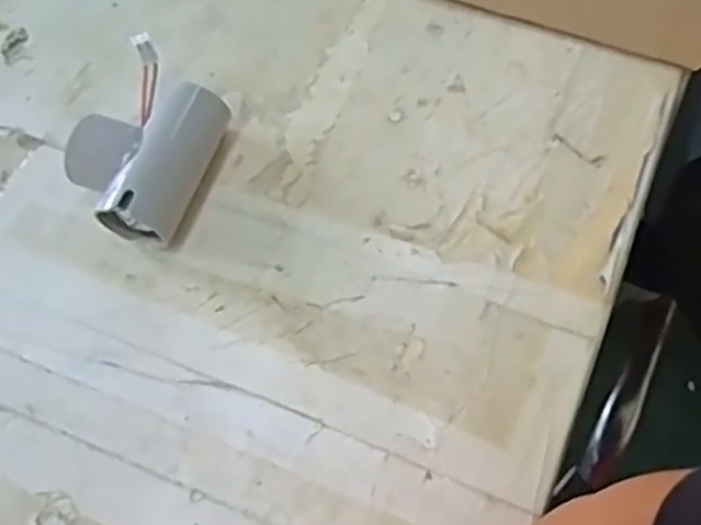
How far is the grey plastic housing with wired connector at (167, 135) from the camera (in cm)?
36.6
